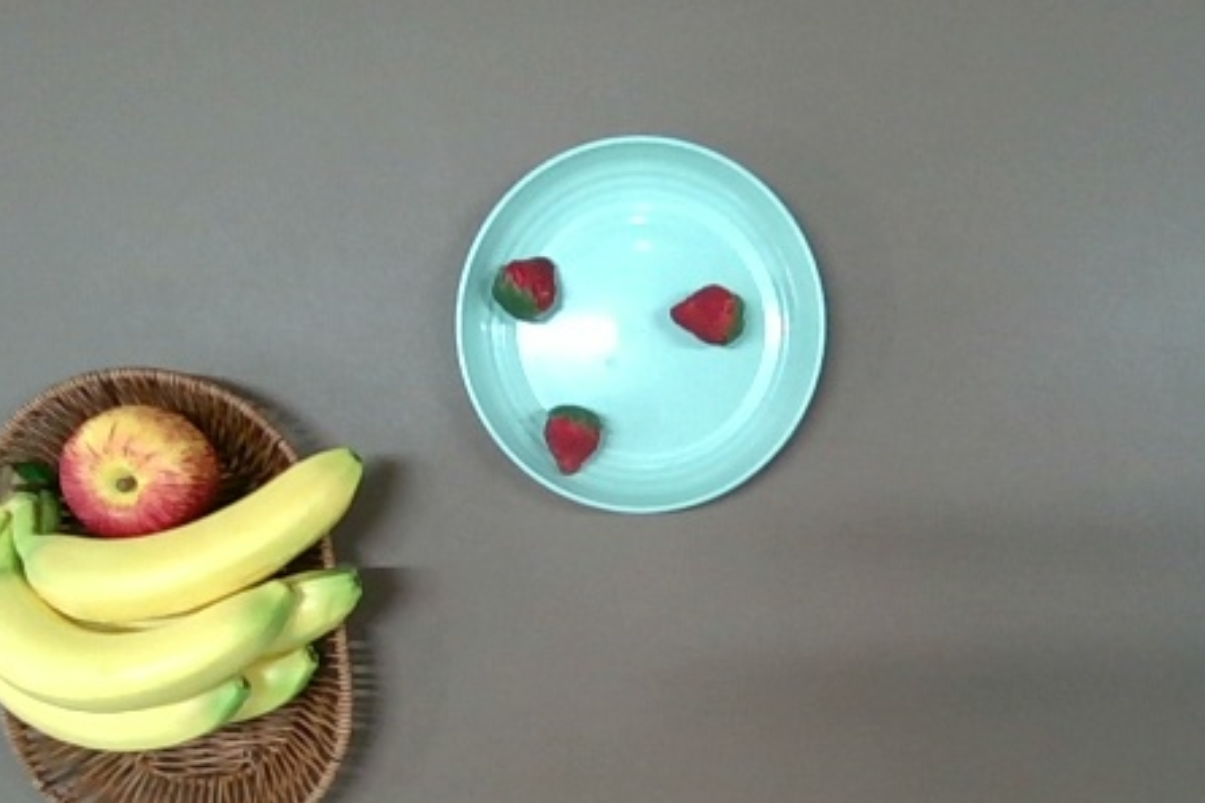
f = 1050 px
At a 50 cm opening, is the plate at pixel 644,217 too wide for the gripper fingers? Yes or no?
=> no
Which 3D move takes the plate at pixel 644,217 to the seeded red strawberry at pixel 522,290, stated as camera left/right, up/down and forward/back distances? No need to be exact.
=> left 6 cm / down 4 cm / back 2 cm
